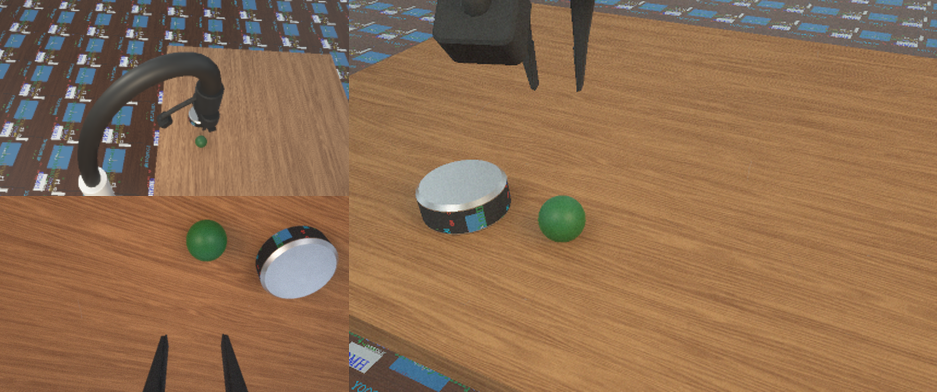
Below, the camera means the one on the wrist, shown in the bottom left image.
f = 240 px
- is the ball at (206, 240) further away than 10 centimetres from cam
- yes
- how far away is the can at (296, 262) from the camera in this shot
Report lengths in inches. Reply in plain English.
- The camera sees the can at (296, 262) at a depth of 9.3 inches.
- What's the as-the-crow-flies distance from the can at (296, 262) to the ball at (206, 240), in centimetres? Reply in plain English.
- A string stretched from the can at (296, 262) to the ball at (206, 240) would measure 10.2 centimetres.
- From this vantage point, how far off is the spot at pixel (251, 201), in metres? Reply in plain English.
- In camera coordinates, the spot at pixel (251, 201) has a depth of 0.232 metres.
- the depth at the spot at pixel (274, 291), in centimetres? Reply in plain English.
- Relative to the camera, the spot at pixel (274, 291) sits at a depth of 26.8 centimetres.
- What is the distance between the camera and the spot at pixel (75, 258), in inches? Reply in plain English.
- The distance from the camera to the spot at pixel (75, 258) is 11.6 inches.
